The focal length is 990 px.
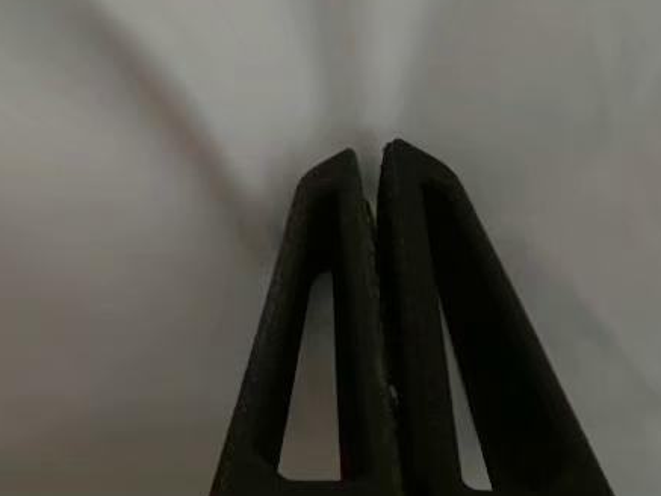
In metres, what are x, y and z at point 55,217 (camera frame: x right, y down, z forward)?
(-0.041, -0.005, 0.146)

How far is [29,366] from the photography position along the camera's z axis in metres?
0.151

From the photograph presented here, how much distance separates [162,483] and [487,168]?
0.237ft

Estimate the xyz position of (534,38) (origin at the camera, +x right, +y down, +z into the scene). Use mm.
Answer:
(27, -28, 134)

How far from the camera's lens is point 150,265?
0.483 feet

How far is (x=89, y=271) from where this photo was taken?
5.81 inches

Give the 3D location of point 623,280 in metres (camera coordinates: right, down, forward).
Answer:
(0.040, 0.004, 0.139)

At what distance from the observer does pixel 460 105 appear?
136mm

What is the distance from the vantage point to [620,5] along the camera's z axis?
0.133m

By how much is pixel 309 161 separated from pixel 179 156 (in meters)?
0.019

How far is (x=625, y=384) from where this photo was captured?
14.1cm

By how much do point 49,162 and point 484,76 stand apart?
0.212 feet

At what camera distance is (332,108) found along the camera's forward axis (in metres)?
0.140

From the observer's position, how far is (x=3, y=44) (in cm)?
14.3

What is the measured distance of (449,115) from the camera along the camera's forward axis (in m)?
0.136

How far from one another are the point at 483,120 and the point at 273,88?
0.098 ft
